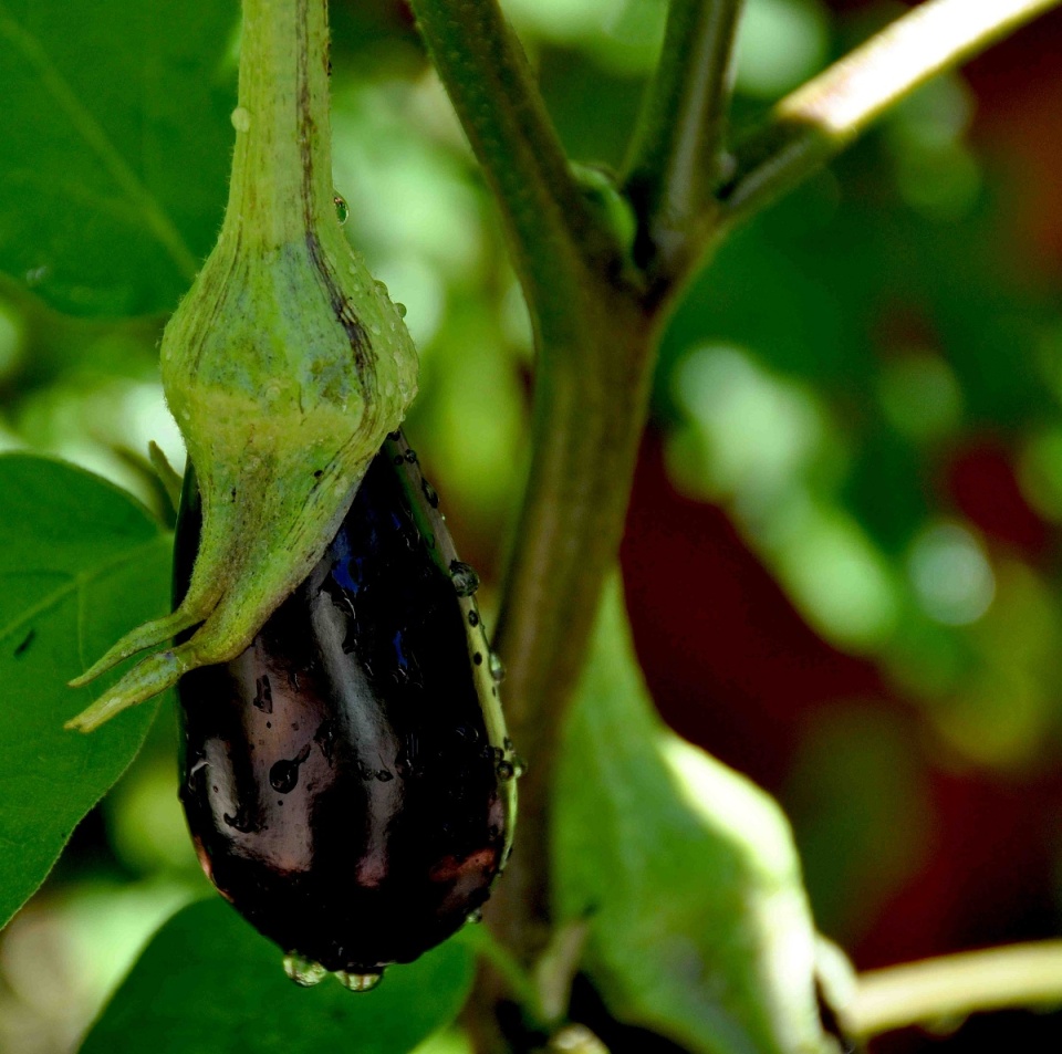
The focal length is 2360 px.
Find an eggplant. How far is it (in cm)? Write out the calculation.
Location: (355, 742)
Opposite edges: (337, 972), (395, 432)
Span in the image = √((395 - 337)² + (972 - 432)²) = 543 px
Real span ≈ 6.1 cm
Depth = focal length × real span / span in the image = 2360 × 6.1 / 543 = 26.5 cm
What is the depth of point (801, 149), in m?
0.319
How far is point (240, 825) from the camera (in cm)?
26.7
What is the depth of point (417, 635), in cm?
26.3
